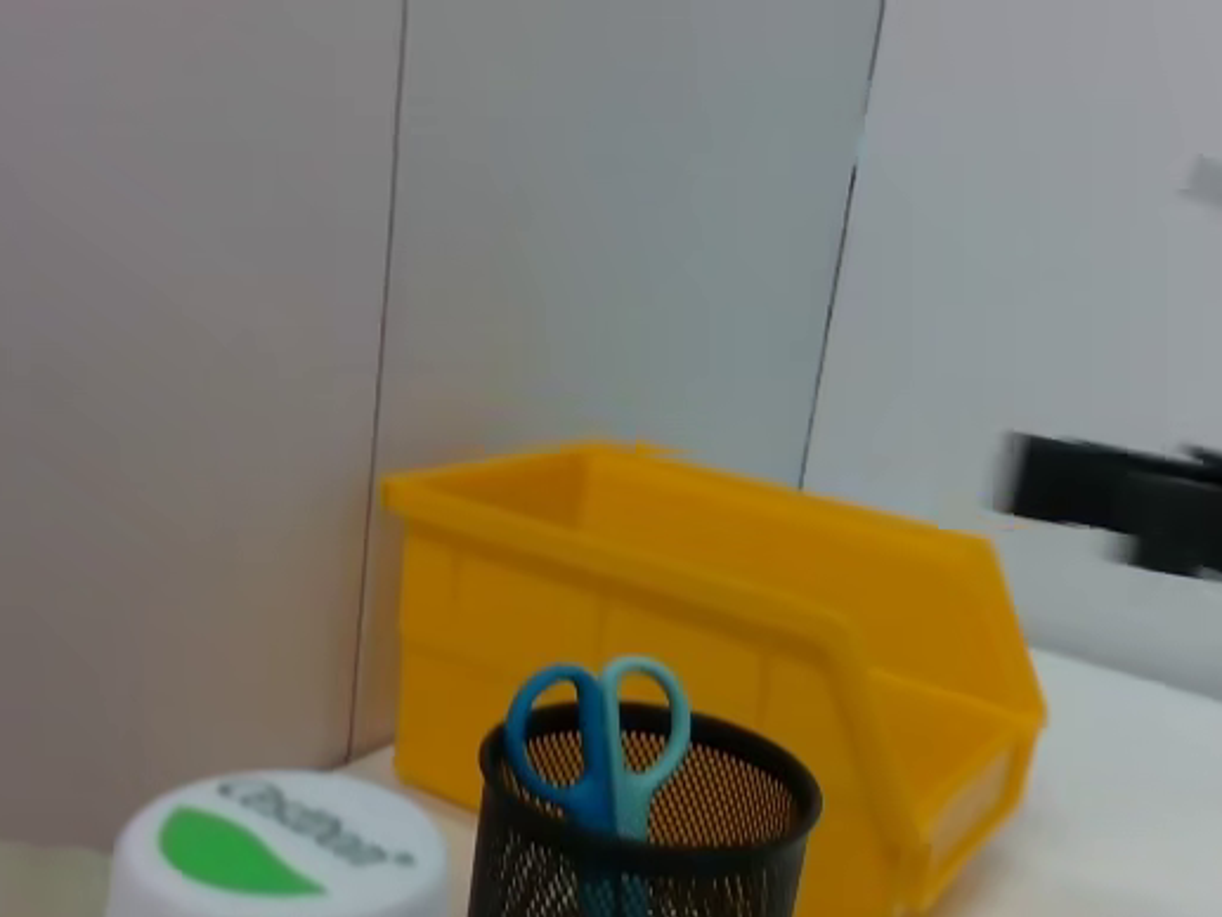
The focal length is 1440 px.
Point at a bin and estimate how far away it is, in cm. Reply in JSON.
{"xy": [849, 632], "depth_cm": 42.4}
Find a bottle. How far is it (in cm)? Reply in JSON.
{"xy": [275, 911], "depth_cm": 12.6}
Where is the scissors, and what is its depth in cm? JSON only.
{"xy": [606, 802], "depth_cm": 35.1}
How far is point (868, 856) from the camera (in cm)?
44.2
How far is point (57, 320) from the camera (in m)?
0.40
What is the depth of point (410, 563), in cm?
51.5
